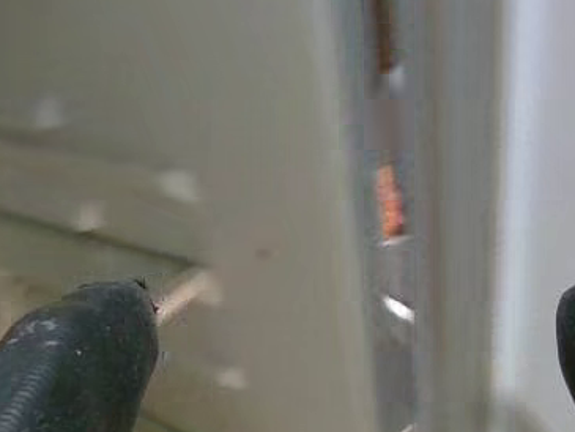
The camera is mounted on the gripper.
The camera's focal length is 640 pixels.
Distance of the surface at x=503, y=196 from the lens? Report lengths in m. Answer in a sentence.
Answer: The surface at x=503, y=196 appears at a camera distance of 0.246 m.
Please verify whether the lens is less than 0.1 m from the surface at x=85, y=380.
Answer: yep
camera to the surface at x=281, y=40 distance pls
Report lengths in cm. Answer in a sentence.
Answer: Relative to the camera, the surface at x=281, y=40 sits at a depth of 26.6 cm.
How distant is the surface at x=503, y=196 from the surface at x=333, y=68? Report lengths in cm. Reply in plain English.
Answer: Straight-line distance, the surface at x=333, y=68 to the surface at x=503, y=196: 8.5 cm.
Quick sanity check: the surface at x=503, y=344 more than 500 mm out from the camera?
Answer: nope
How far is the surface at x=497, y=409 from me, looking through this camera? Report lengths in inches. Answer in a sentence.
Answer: Looking through the camera, the surface at x=497, y=409 is about 12.2 in away.
